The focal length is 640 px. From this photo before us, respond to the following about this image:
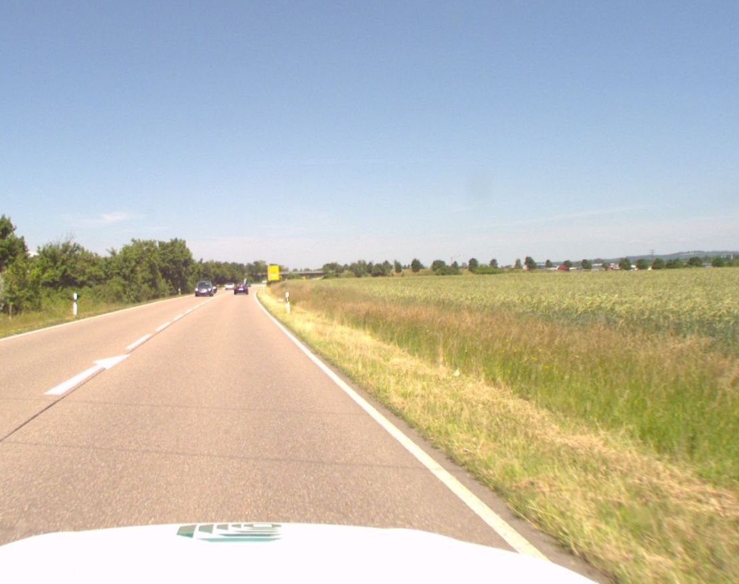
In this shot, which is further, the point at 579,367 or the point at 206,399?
the point at 579,367

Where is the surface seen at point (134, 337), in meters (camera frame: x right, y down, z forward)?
(-6.60, 1.28, 17.00)

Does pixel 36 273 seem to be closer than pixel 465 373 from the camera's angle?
No

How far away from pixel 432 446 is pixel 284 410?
2019 millimetres

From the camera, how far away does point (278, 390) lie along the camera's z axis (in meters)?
8.85

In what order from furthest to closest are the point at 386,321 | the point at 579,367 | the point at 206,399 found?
the point at 386,321 → the point at 579,367 → the point at 206,399

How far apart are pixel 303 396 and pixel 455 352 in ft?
15.9

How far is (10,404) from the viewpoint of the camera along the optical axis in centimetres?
741

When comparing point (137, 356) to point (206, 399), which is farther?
point (137, 356)

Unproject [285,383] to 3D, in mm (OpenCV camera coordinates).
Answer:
(-1315, 1348, 9561)

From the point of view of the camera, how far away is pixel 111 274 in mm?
49921

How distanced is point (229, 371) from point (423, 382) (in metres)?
3.37

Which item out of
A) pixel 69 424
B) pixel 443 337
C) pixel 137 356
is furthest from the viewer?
pixel 443 337

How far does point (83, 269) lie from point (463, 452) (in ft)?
135

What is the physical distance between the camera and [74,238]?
42.2 meters

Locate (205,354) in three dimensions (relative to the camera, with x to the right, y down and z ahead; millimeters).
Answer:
(-3537, 1321, 13254)

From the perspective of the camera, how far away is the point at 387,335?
57.6 ft

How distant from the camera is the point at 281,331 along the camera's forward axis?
19419mm

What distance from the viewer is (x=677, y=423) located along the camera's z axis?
22.8ft

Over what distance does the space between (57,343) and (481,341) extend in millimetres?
10099

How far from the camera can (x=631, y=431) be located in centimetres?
733

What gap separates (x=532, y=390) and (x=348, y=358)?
3614mm

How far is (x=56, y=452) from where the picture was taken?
211 inches
